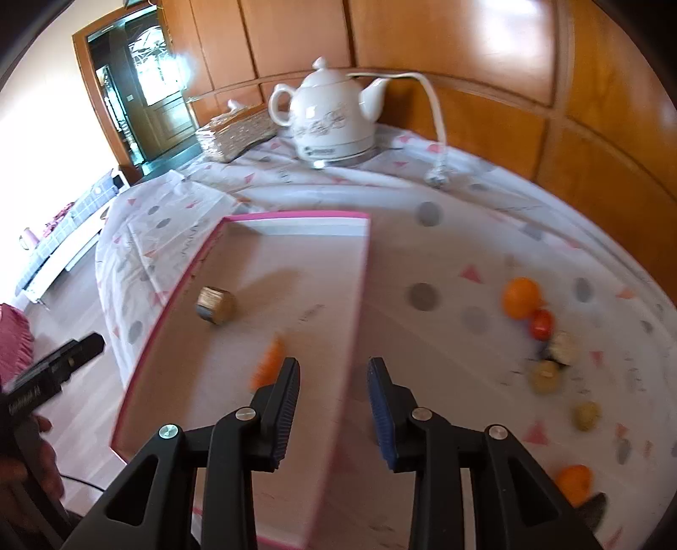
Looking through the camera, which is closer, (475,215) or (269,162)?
(475,215)

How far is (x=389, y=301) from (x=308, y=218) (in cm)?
13.4

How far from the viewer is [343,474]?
152 millimetres

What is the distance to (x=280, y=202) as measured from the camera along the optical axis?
358 mm

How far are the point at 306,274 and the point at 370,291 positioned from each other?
68 mm

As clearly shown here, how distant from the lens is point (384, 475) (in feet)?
0.487

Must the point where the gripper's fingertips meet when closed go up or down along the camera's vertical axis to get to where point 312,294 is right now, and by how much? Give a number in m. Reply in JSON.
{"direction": "up", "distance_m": 0.037}

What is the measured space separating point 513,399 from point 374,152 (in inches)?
17.34

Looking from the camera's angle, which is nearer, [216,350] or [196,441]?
[196,441]

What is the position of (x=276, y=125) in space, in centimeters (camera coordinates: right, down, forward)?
(-14.7, -44.1, 56.4)

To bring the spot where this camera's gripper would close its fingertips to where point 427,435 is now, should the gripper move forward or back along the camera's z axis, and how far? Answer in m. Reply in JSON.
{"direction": "back", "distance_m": 0.064}

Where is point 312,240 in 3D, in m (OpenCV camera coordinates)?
(-0.023, -0.062, 0.291)

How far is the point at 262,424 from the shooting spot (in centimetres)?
7.3

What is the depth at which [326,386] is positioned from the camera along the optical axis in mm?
192

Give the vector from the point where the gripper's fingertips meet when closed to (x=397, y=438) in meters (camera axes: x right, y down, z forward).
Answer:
(0.018, 0.007, -0.060)

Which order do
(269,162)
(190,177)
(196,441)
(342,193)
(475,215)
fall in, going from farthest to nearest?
(190,177)
(269,162)
(342,193)
(475,215)
(196,441)

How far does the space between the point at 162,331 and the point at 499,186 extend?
1.614 feet

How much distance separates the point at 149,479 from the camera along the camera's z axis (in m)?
0.046

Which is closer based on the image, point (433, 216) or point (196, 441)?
point (196, 441)

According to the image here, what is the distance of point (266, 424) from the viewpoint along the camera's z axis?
0.072 meters

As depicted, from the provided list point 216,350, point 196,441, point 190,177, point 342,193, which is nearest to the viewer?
point 196,441

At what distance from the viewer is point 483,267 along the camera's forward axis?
246 mm

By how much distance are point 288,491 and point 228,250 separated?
270mm

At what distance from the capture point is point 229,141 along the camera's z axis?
497mm

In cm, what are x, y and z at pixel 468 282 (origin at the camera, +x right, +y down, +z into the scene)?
(13.6, -1.2, 23.7)

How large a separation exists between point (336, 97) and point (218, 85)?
78.8 cm

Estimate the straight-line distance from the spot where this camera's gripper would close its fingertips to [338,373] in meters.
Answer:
0.072
